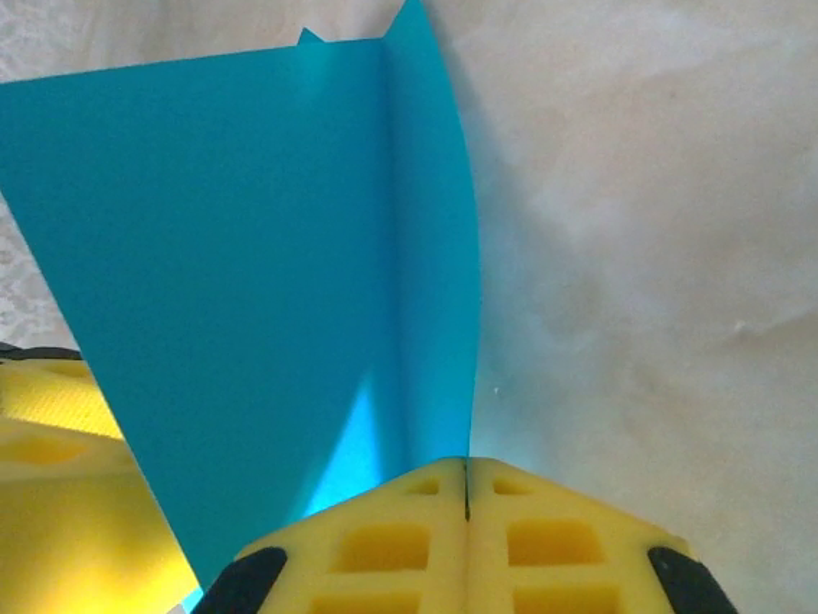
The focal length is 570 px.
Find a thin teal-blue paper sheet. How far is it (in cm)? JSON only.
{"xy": [248, 224], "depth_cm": 9.9}
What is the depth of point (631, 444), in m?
0.09
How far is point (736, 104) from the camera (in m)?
0.08
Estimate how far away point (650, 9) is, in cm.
8.4
